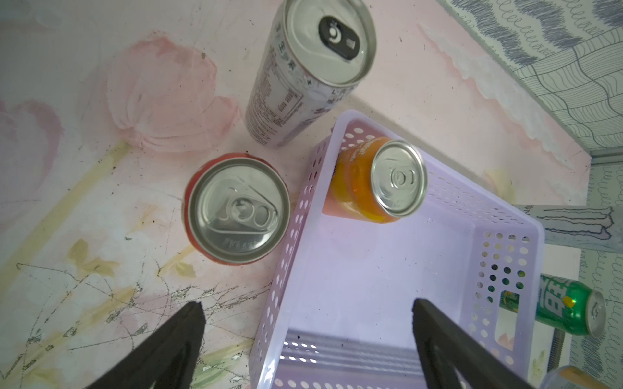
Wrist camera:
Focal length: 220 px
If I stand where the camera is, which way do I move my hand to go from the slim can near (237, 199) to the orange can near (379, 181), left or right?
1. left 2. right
2

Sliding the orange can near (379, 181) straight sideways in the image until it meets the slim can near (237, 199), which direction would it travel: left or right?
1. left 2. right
1

